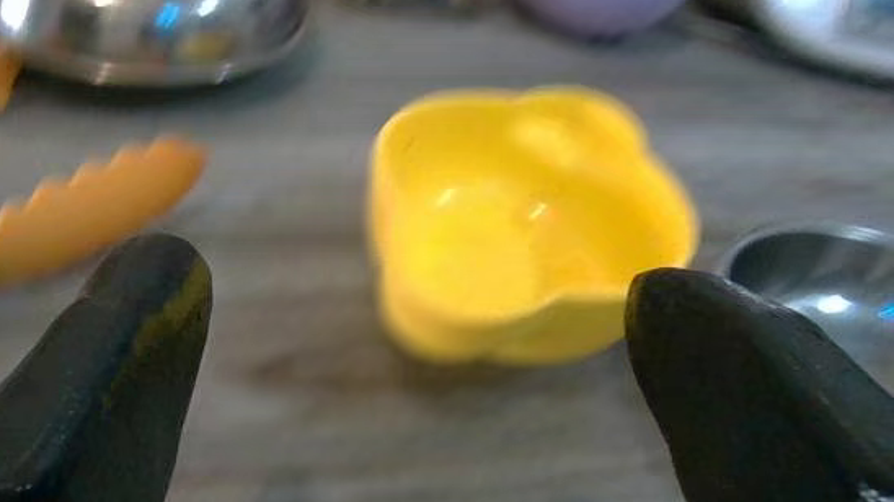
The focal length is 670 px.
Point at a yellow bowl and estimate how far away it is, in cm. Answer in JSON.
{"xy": [522, 207], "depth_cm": 26.8}
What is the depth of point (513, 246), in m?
0.26
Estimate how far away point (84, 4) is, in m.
0.29
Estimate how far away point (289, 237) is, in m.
0.27
